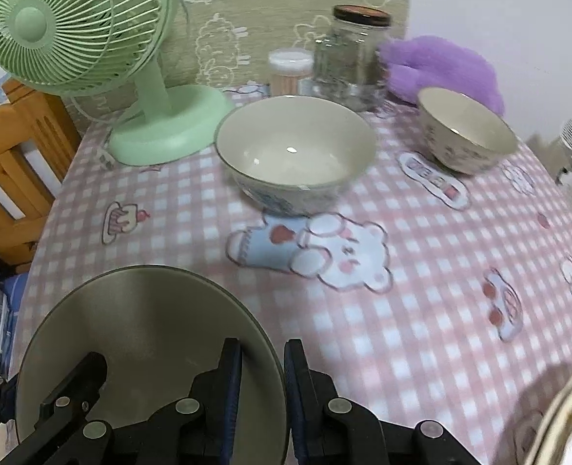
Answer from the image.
**Question:** In terms of depth, which comes first from the camera: the cotton swab tub near [288, 72] or the pink checked tablecloth near [410, 319]?
1) the cotton swab tub
2) the pink checked tablecloth
**Answer:** 2

**Question:** What is the true 3D distance from the cotton swab tub near [288, 72] to the pink checked tablecloth near [410, 319]?
1) 167 millimeters
2) 533 millimeters
3) 955 millimeters
4) 298 millimeters
**Answer:** 4

**Question:** Please compare the purple plush near [443, 68] and point [167, 175] and say which is nearer to the camera.
1) the purple plush near [443, 68]
2) point [167, 175]
**Answer:** 2

**Question:** Find the depth of the large cream bowl near [295, 158].
1) 403 millimeters
2) 277 millimeters
**Answer:** 2

**Question:** What distance is there between the purple plush near [443, 68] and the large cream bowl near [295, 158]?
1) 485 millimeters
2) 293 millimeters
**Answer:** 2

**Question:** How much distance separates the camera from point [4, 303]?
1) 474 millimeters
2) 101 millimeters
3) 218 millimeters
4) 1030 millimeters
**Answer:** 1

**Question:** Depth to point [310, 248], please.
1) 247 millimeters
2) 357 millimeters
**Answer:** 1

**Question:** Let me know the depth of point [113, 357].
1) 64 millimeters
2) 127 millimeters
**Answer:** 2

